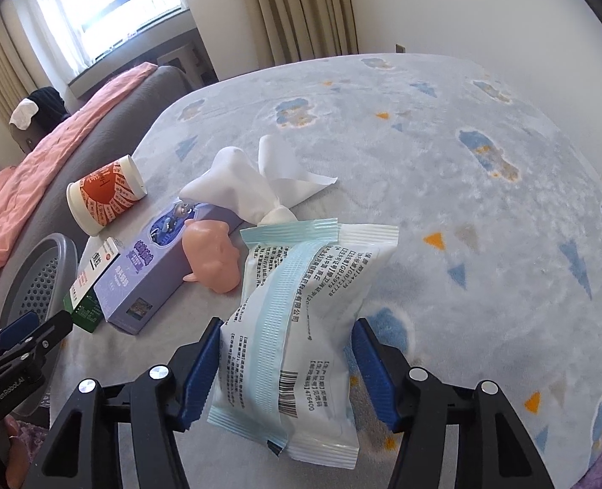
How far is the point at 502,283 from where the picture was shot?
13.4 centimetres

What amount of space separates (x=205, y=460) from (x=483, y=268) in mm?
213

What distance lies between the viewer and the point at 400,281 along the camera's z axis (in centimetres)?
15.1

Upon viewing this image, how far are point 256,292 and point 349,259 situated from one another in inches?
1.63

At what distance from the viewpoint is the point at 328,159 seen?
0.749ft

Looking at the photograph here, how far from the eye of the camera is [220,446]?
0.11 meters

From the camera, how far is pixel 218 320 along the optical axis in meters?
0.11

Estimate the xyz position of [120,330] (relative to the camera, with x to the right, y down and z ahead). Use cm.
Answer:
(-12.9, 6.0, 14.6)

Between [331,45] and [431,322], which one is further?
[331,45]

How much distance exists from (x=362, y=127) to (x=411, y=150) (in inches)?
2.39

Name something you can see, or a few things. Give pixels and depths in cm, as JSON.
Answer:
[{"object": "crinkly white-and-blue packet", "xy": [302, 334], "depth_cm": 9.2}, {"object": "bed", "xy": [479, 211], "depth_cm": 16.8}]

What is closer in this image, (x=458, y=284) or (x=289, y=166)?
(x=458, y=284)

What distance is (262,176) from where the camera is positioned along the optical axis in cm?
16.8

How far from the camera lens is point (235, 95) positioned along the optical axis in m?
0.38

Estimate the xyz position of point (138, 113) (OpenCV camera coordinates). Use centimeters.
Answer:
(-50.3, -42.3, 62.5)

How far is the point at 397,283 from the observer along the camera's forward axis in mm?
151

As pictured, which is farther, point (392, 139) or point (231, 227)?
point (392, 139)

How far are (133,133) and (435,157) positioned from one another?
0.77 m
